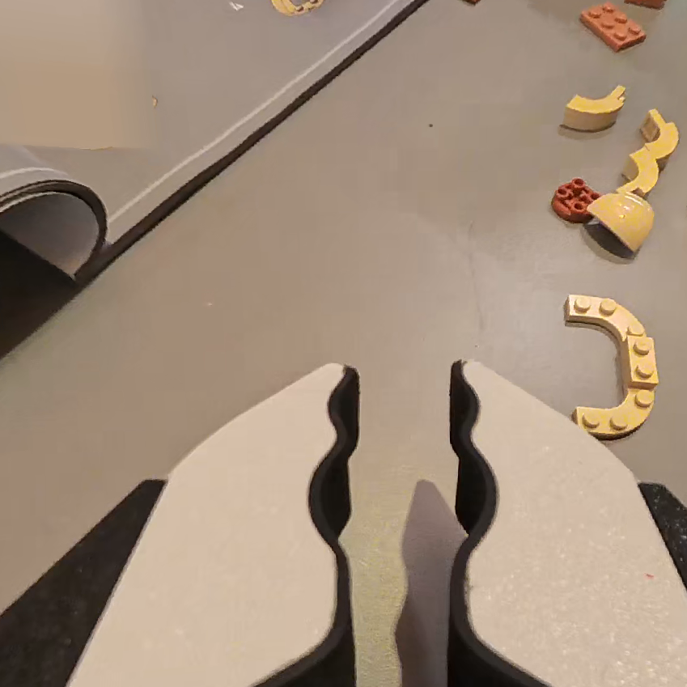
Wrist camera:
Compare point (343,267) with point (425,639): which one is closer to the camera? point (425,639)
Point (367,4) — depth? 282 millimeters
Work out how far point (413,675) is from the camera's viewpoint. 143 millimeters
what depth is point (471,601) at 71 millimeters
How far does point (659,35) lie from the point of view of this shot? 282 millimeters
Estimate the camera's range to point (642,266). 213 millimeters
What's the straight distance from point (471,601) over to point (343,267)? 151 millimeters
